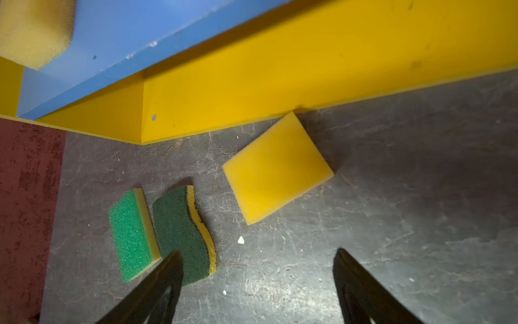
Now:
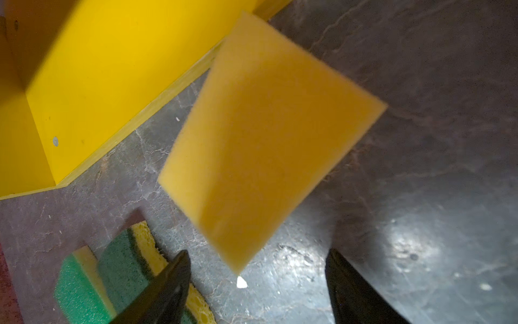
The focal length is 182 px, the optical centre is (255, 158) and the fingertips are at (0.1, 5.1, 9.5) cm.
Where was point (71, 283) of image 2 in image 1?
[126, 207]
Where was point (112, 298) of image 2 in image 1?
[159, 223]
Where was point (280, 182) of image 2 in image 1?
[284, 188]
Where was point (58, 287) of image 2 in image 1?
[113, 207]
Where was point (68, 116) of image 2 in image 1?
[170, 108]
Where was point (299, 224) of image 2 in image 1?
[284, 216]
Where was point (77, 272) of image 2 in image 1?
[133, 201]
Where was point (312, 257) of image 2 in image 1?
[286, 236]
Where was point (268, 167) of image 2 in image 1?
[281, 180]
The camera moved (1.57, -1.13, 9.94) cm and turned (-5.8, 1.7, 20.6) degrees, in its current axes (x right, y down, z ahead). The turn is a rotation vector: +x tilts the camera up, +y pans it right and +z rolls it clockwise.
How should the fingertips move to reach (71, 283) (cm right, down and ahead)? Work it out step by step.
In image 1: (126, 207)
Lens distortion: small
Corrected for the turn = (126, 207) rotated by (5.8, -1.7, -20.6) degrees = (145, 231)
Parallax in x = 145 - 71 = 74 px
Pixels from centre = 145 - 255 = -110 px
Depth = (focal length * move right - pixels from centre * move ahead) / parallax = (182 * 1.57 - (-110) * 9.94) / 74 = (285.74 - (-1093.4)) / 74 = 1379.14 / 74 = 18.6 cm
Right of the camera ≈ -18.9 cm
Down from the camera ≈ 11.9 cm
Offset = (right, down, depth) - fingertips = (-18.9, 11.9, 18.6) - (0.1, 5.1, 9.5) = (-19.0, 6.8, 9.1) cm
Between the fingers? no
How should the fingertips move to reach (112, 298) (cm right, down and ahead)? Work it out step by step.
In image 1: (159, 223)
Lens distortion: small
Corrected for the turn = (159, 223) rotated by (5.8, -1.7, -20.6) degrees = (181, 233)
Parallax in x = 181 - 112 = 69 px
Pixels from centre = 181 - 255 = -74 px
Depth = (focal length * move right - pixels from centre * move ahead) / parallax = (182 * 1.57 - (-74) * 9.94) / 69 = (285.74 - (-735.56)) / 69 = 1021.3 / 69 = 14.8 cm
Right of the camera ≈ -11.6 cm
Down from the camera ≈ 10.6 cm
Offset = (right, down, depth) - fingertips = (-11.6, 10.6, 14.8) - (0.1, 5.1, 9.5) = (-11.7, 5.5, 5.3) cm
Between the fingers? no
